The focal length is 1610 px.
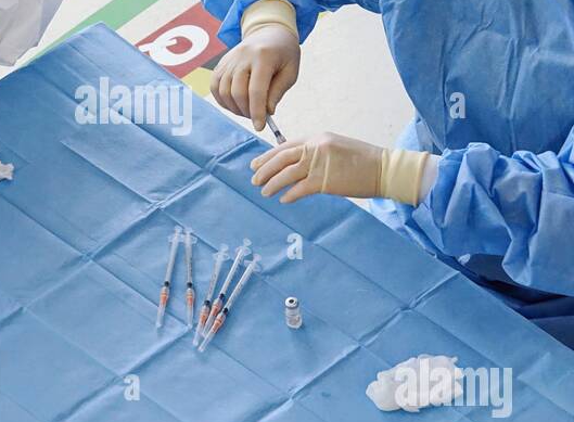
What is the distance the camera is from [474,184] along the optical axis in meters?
2.10

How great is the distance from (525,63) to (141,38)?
1.45 m

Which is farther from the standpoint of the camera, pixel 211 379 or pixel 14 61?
pixel 14 61

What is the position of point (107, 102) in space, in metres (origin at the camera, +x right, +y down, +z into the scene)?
(-0.26, -0.16, 2.29)

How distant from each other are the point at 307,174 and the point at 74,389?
425 mm

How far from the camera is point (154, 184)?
2194 mm

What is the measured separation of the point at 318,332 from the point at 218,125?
366 mm

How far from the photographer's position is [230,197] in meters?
2.19

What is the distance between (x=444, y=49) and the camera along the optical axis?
234 cm

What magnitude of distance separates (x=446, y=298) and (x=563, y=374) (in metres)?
0.18

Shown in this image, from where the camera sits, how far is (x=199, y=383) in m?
1.99

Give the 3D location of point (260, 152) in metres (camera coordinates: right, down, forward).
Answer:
(-0.04, -0.08, 2.23)

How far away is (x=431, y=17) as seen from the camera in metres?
2.33

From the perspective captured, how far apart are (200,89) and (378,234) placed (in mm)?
1367

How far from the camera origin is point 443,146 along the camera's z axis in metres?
2.43

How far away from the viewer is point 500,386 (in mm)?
2021

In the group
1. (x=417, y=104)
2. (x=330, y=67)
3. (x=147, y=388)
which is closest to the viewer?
(x=147, y=388)

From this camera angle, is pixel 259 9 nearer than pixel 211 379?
No

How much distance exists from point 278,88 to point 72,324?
0.53 metres

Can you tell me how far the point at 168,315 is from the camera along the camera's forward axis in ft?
6.76

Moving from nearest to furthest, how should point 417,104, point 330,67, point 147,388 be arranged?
point 147,388 → point 417,104 → point 330,67

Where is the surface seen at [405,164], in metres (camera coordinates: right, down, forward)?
(0.16, -0.06, 2.16)

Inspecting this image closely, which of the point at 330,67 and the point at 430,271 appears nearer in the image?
the point at 430,271
